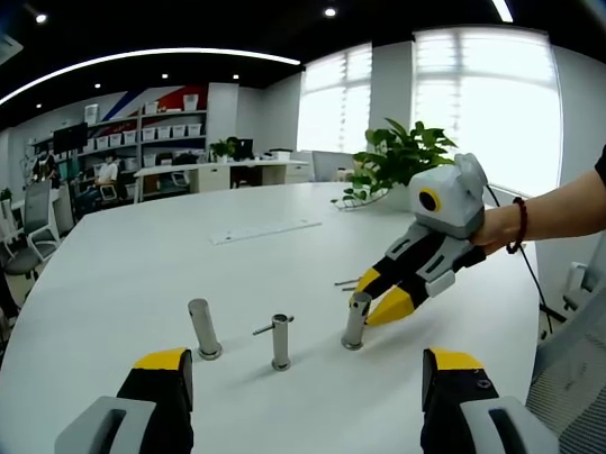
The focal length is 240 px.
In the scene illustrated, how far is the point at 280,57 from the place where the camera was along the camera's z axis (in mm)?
3608

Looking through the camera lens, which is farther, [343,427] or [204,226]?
[204,226]

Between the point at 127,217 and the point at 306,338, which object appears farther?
the point at 127,217

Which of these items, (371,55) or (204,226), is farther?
(371,55)

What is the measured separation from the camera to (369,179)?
0.83 m

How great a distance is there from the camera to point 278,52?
3.78 m

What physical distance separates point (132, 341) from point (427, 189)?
0.36m

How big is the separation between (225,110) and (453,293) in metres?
5.96

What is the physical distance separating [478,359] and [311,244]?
0.38m

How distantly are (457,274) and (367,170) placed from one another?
1.846ft

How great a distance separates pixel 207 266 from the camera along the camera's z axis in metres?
0.38

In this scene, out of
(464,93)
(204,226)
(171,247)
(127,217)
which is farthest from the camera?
(464,93)

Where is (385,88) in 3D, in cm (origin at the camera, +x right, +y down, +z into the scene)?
(106.9, -185.4, 262.8)

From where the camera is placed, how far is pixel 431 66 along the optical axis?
203.5cm

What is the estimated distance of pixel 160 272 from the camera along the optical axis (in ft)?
1.15

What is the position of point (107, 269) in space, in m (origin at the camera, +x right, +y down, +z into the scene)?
(-0.375, 0.071, 0.336)

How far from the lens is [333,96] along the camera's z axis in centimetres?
363.0

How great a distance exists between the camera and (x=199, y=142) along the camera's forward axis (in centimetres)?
485.9

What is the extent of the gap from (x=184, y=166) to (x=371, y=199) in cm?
284.0

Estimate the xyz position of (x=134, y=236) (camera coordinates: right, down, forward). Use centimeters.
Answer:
(-42.7, 1.5, 49.5)

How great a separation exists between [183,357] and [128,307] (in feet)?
0.85

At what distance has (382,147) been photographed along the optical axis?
34.78 inches

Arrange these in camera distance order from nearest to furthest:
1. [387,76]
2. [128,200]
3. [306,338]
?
[306,338]
[387,76]
[128,200]
